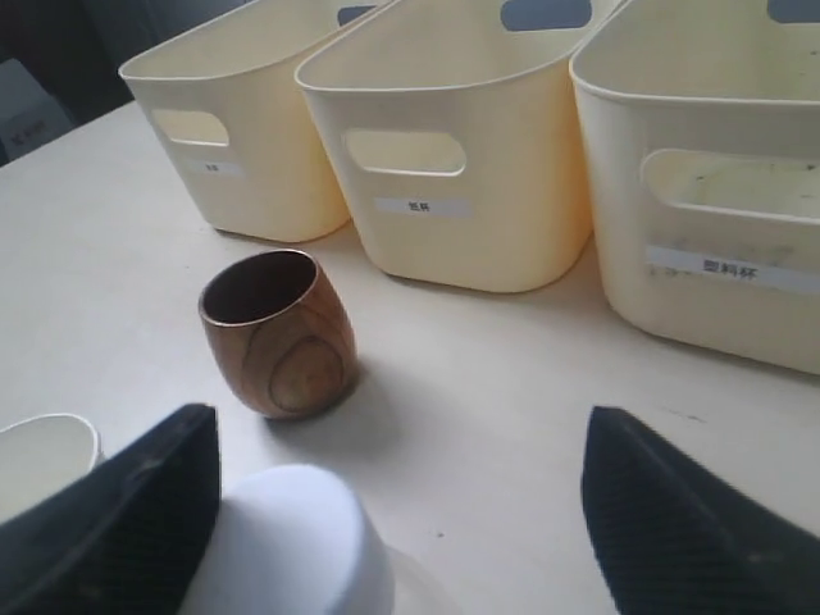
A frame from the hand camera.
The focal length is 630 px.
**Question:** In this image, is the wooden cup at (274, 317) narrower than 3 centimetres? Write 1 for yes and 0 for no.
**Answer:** 0

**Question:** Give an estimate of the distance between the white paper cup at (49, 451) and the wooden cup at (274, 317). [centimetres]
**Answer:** 11.2

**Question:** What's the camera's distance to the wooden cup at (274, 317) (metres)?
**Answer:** 0.306

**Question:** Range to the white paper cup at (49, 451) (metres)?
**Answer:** 0.278

